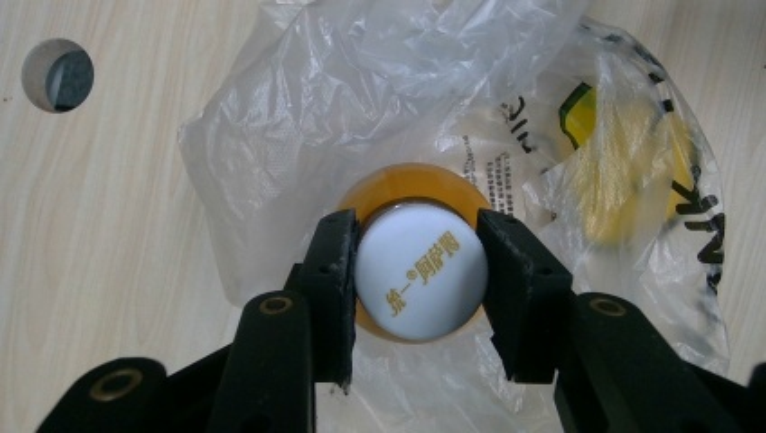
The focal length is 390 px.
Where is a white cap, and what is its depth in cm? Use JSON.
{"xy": [421, 258], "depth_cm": 6.9}
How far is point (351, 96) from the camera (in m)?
0.16
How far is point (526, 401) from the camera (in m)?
0.19
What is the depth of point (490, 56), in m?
0.18
